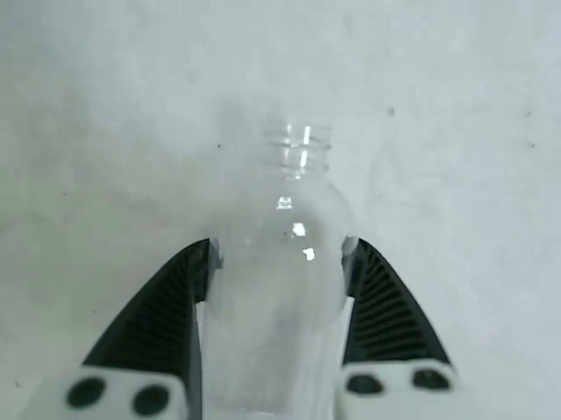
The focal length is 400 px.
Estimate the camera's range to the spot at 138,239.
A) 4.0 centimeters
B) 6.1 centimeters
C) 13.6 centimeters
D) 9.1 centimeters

C

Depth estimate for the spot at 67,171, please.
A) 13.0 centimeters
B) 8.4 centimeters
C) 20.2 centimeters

A

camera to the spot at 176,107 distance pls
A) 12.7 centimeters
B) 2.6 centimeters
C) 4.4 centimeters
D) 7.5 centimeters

A

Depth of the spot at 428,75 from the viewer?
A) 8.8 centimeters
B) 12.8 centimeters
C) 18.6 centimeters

B

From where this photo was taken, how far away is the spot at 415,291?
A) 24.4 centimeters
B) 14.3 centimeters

B

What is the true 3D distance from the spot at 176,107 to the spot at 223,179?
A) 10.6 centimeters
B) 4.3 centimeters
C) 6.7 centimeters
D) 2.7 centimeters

D

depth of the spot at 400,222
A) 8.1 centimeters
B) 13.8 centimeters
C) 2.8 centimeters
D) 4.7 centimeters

B

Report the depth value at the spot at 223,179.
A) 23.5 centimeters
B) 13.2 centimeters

B

